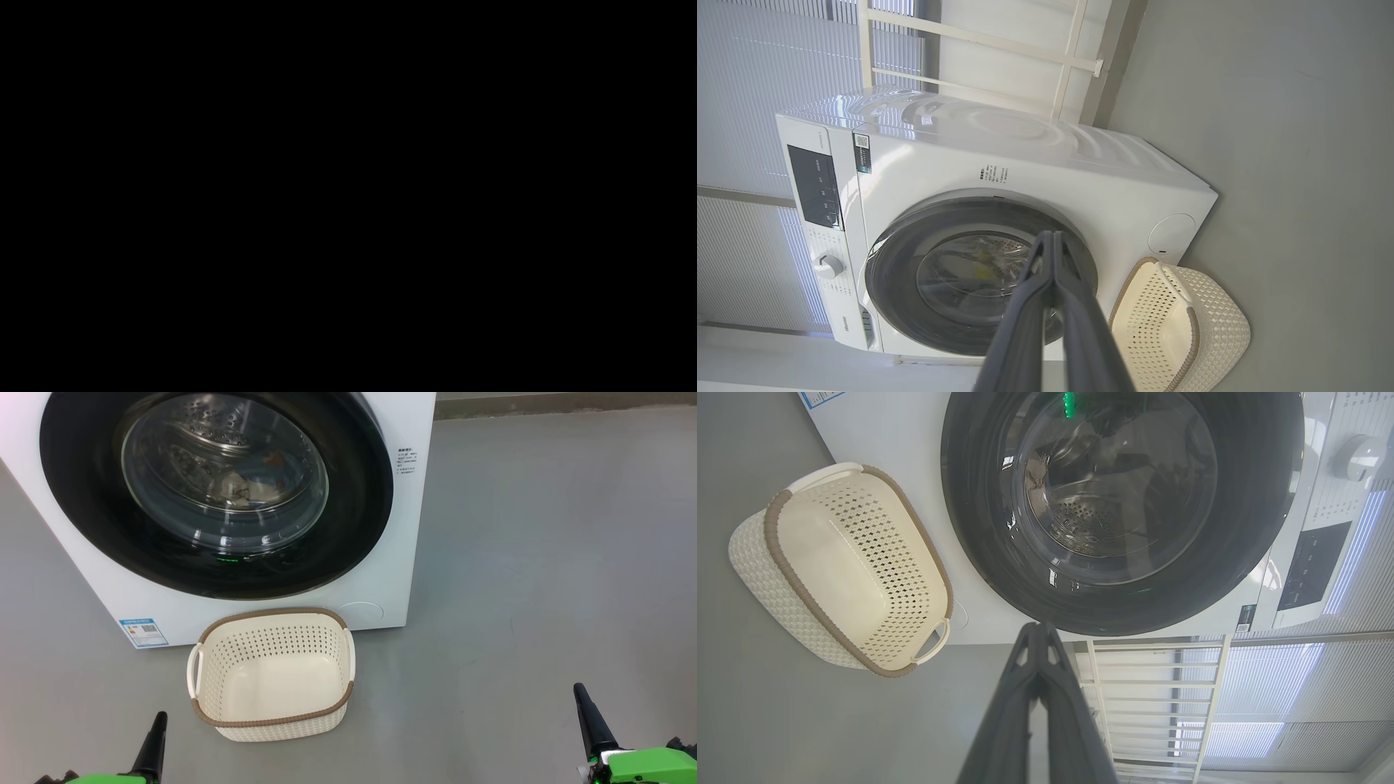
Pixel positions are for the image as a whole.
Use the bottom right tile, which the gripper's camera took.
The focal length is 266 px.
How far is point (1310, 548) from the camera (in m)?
0.379
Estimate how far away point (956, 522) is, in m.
0.404
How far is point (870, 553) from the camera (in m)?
0.479
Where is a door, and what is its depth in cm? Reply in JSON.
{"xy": [981, 529], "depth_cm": 40.1}
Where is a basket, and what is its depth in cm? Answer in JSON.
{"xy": [756, 565], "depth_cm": 27.3}
